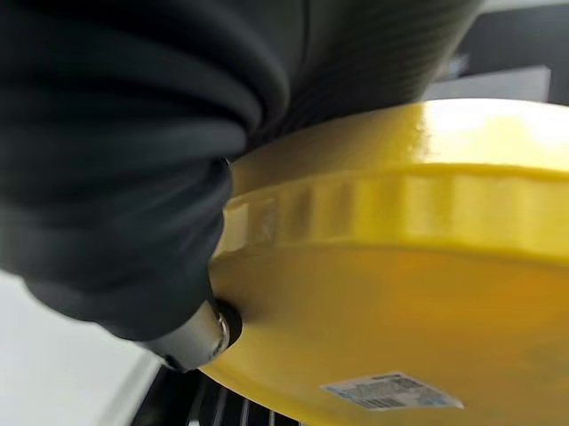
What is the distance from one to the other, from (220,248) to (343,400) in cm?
16.0

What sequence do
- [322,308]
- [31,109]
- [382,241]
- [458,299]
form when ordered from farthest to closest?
[322,308], [458,299], [382,241], [31,109]

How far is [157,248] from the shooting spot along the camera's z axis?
0.06m

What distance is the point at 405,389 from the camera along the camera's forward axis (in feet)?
0.52

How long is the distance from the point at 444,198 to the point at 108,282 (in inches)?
3.08

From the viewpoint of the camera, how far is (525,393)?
12.6cm

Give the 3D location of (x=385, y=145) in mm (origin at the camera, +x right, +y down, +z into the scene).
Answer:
(29, -21, 71)

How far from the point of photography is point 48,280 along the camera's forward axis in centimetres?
6.3

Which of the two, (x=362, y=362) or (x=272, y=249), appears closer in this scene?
(x=272, y=249)

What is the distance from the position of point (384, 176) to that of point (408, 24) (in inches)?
1.28

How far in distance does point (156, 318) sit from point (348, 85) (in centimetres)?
8.5

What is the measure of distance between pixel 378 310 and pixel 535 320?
0.05 metres

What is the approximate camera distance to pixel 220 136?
0.06 m

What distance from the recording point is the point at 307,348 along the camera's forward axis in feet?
0.49

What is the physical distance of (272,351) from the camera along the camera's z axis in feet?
0.53

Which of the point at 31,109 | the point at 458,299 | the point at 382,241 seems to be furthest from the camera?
the point at 458,299

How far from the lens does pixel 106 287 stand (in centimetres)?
6.6

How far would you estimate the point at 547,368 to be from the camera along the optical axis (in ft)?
0.34

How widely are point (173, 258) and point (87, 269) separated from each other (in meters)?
0.02

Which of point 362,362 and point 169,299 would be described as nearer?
point 169,299

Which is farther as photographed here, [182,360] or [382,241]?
[182,360]

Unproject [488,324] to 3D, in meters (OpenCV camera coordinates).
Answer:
(0.075, 0.034, 0.097)

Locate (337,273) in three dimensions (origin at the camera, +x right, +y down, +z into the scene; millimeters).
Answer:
(23, 17, 99)
